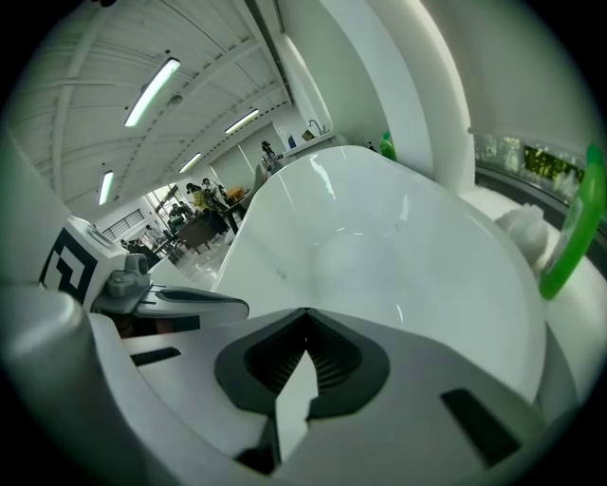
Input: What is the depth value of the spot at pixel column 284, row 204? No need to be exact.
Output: Around 0.92m
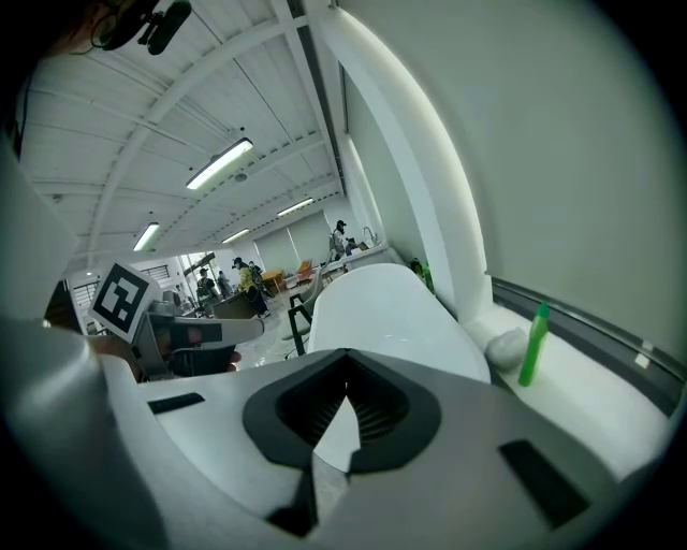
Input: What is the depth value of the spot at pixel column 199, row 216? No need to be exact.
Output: Around 2.76m
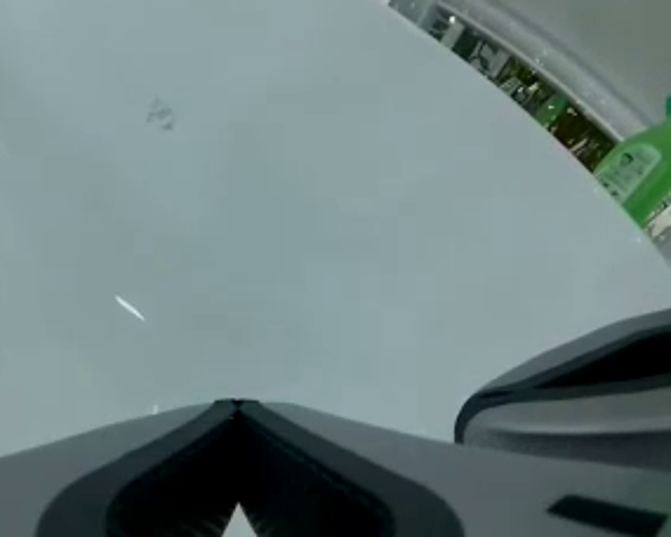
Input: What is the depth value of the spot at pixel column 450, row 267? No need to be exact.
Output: Around 0.29m
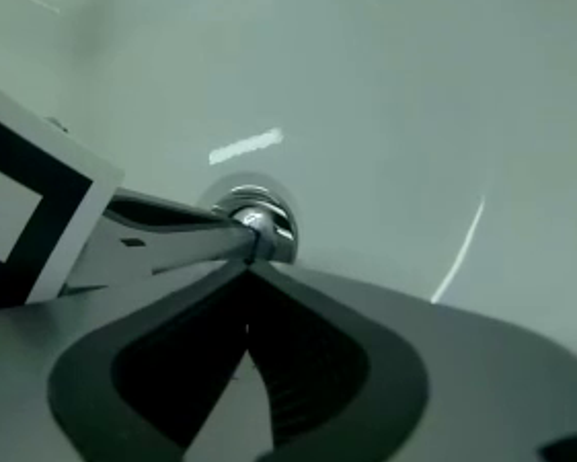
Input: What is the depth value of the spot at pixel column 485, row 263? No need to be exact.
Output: Around 0.15m
